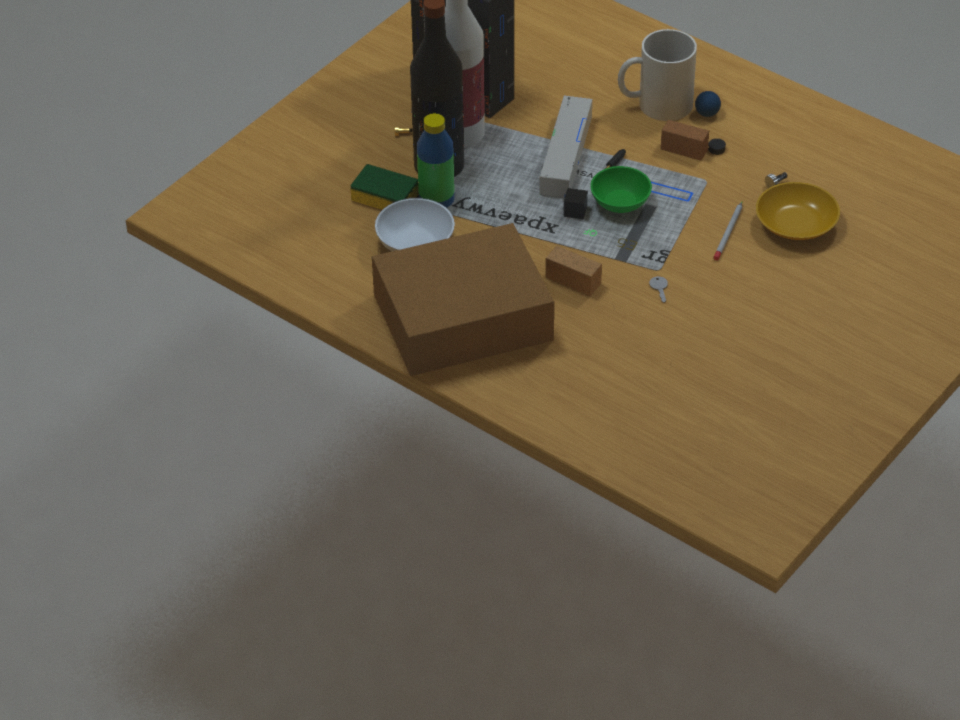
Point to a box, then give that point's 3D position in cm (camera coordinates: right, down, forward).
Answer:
(684, 140), at (30.6, -32.9, 370.4)

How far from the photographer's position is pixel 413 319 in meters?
3.374

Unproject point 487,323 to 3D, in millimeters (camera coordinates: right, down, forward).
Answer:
(10, -50, 3382)

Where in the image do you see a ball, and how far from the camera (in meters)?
(707,103), 3.761 meters

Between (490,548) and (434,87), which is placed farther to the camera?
(490,548)

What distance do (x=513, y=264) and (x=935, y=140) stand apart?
6.399 feet

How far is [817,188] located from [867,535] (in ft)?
3.159

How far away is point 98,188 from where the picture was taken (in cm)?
507.3

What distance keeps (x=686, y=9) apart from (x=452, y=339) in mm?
2277

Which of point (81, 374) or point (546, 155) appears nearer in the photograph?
point (546, 155)

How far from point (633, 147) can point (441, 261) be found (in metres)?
0.444

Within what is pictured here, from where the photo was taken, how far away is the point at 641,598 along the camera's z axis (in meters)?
4.293

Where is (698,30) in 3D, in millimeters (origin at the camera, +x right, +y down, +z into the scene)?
(479, -723, 5420)

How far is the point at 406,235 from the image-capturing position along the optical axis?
11.817ft

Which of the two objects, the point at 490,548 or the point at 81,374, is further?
the point at 81,374

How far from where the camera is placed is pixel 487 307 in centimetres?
338.9

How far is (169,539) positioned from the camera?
4401 millimetres

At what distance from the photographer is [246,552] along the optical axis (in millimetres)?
4377

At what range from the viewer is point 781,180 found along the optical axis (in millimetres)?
3669
